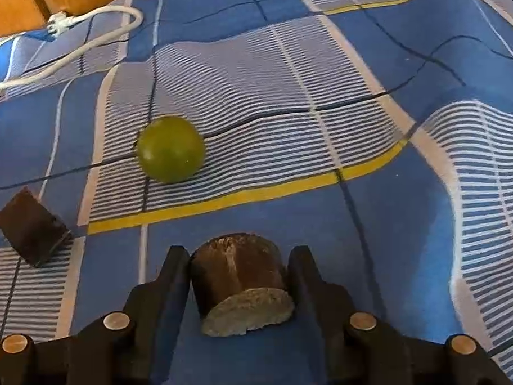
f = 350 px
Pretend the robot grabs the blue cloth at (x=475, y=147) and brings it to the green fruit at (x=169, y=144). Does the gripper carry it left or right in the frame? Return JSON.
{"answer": "left"}
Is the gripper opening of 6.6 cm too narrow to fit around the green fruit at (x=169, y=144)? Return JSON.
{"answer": false}
